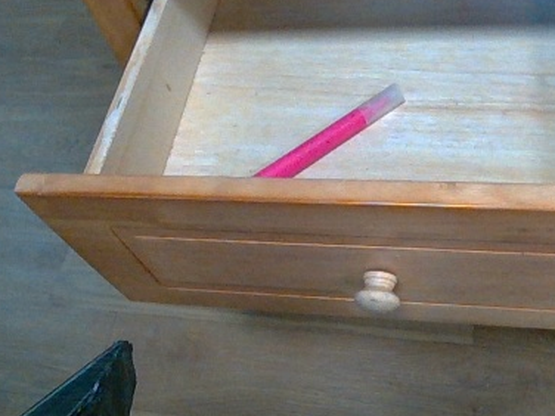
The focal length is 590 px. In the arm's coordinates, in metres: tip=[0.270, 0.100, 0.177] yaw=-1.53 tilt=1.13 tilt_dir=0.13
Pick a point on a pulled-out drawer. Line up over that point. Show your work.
Pulled-out drawer: pixel (328, 248)
Spot straight below the gripper: below the image
Error right in the image ≈ -0.030 m
Error up in the image ≈ 0.121 m
Image right, in the arm's axes = (cos(yaw), sin(yaw)) = (cos(-1.53), sin(-1.53)) = (0.041, -0.999)
Image up, in the arm's axes = (-sin(yaw), cos(yaw)) = (0.999, 0.041)
Move = error right × image right + error up × image up = -0.030 × (0.041, -0.999) + 0.121 × (0.999, 0.041) = (0.120, 0.035) m
Target = tip + move = (0.270, 0.100) + (0.120, 0.035) = (0.390, 0.135) m
Length of the move = √(0.120² + 0.035²) = 0.125 m
Already lined up (within 0.02 m)? 0.125 ≥ 0.02, so no
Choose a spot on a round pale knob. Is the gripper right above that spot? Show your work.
Round pale knob: pixel (380, 292)
Spot straight below the gripper: below the image
Error right in the image ≈ -0.006 m
Error up in the image ≈ 0.105 m
Image right, in the arm's axes = (cos(yaw), sin(yaw)) = (cos(-1.53), sin(-1.53)) = (0.041, -0.999)
Image up, in the arm's axes = (-sin(yaw), cos(yaw)) = (0.999, 0.041)
Move = error right × image right + error up × image up = -0.006 × (0.041, -0.999) + 0.105 × (0.999, 0.041) = (0.105, 0.010) m
Target = tip + move = (0.270, 0.100) + (0.105, 0.010) = (0.375, 0.110) m
Length of the move = √(0.105² + 0.010²) = 0.105 m
Lined up (within 0.02 m)? 0.105 ≥ 0.02, so no
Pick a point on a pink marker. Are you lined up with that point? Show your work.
Pink marker: pixel (328, 136)
Spot straight below the gripper: below the image
Error right in the image ≈ -0.036 m
Error up in the image ≈ 0.238 m
Image right, in the arm's axes = (cos(yaw), sin(yaw)) = (cos(-1.53), sin(-1.53)) = (0.041, -0.999)
Image up, in the arm's axes = (-sin(yaw), cos(yaw)) = (0.999, 0.041)
Move = error right × image right + error up × image up = -0.036 × (0.041, -0.999) + 0.238 × (0.999, 0.041) = (0.236, 0.046) m
Target = tip + move = (0.270, 0.100) + (0.236, 0.046) = (0.506, 0.146) m
Length of the move = √(0.236² + 0.046²) = 0.240 m
Lined up (within 0.02 m)? 0.240 ≥ 0.02, so no
